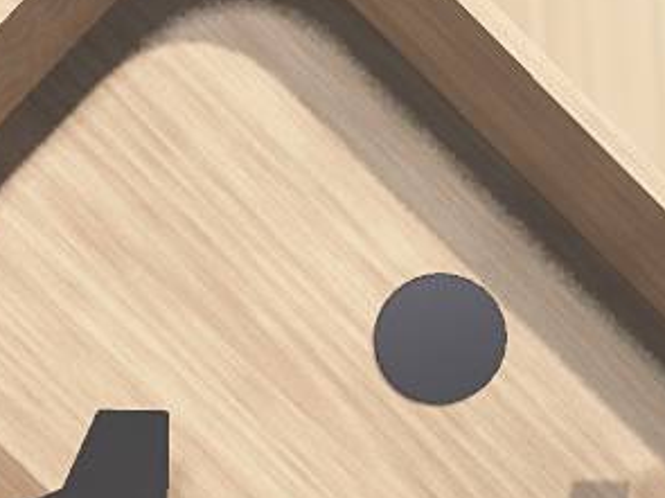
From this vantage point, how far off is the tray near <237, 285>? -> 0.171 metres
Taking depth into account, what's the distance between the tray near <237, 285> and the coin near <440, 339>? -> 0.032 metres
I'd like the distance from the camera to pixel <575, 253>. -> 0.176 metres
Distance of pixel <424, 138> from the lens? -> 0.173 metres
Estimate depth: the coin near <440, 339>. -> 0.172 metres
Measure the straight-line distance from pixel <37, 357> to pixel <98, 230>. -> 0.022 metres
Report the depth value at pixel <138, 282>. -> 0.169 metres
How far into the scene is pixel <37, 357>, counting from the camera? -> 0.168 metres
